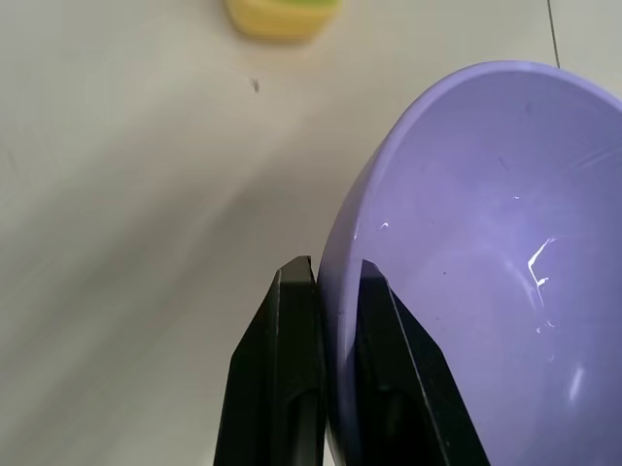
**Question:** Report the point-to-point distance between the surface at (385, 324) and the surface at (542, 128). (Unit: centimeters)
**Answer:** 9.4 cm.

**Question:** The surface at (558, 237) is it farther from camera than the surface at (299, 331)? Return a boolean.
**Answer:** True

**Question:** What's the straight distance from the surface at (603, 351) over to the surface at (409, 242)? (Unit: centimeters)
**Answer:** 9.3 cm.

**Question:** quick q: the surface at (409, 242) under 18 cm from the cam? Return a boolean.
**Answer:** True

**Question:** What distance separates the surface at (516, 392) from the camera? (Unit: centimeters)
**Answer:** 14.2 cm.

